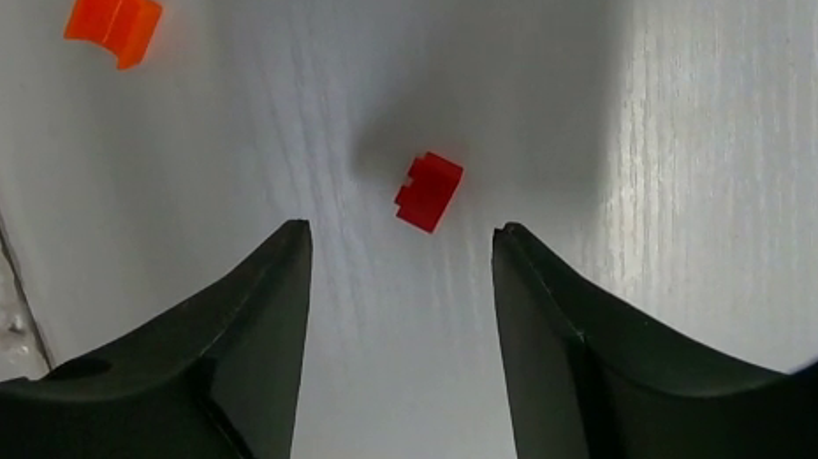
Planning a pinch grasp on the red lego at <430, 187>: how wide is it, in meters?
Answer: 0.011 metres wide.
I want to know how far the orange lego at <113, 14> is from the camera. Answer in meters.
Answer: The camera is 0.158 metres from the orange lego at <113, 14>.
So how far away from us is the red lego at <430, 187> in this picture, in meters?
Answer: I'd say 0.162 metres.
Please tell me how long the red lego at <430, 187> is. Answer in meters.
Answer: Around 0.017 metres long.
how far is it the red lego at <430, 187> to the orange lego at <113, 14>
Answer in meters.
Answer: Somewhere around 0.083 metres.
